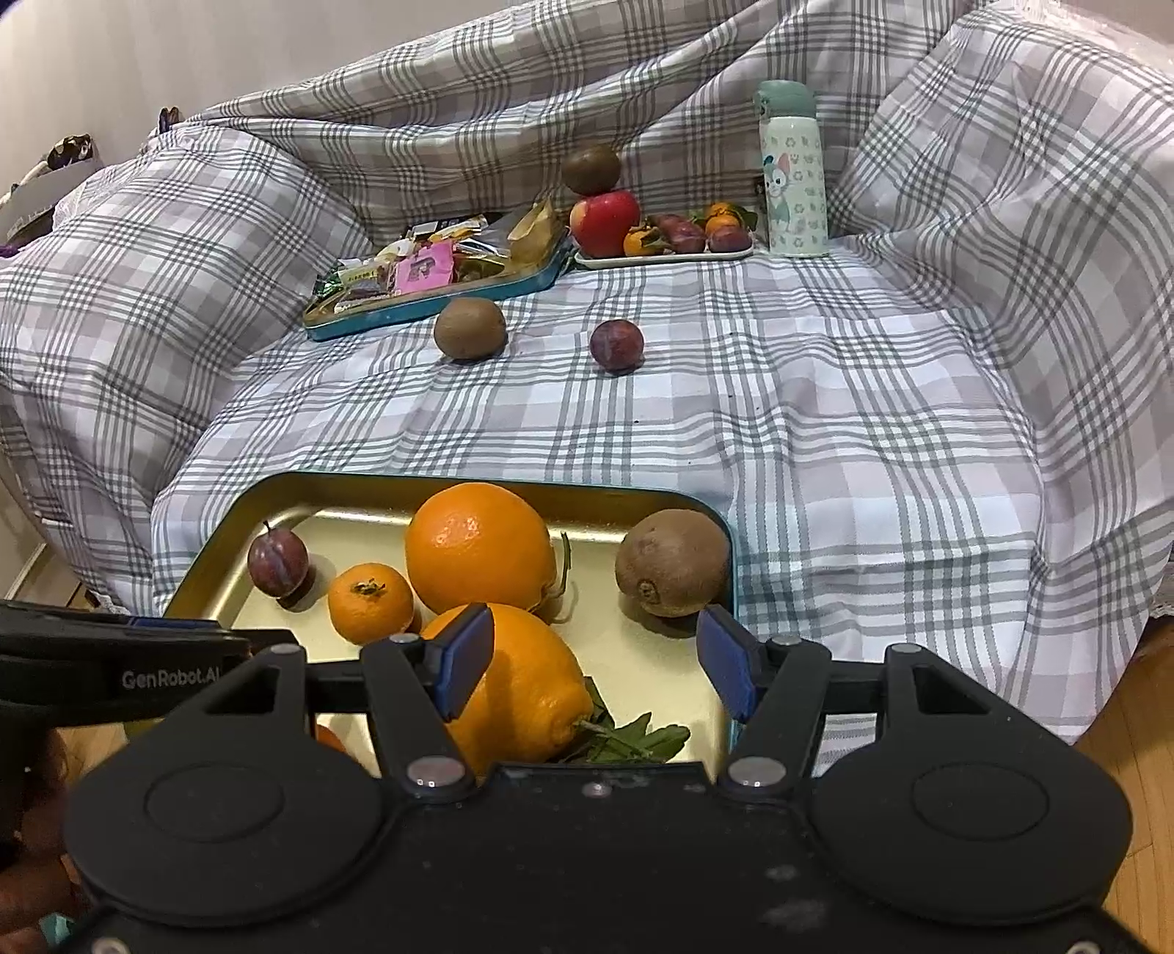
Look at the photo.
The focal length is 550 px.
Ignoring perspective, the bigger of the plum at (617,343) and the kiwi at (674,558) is the kiwi.
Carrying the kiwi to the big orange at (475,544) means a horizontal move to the left in the frame.
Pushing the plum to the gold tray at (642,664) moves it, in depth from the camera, closer
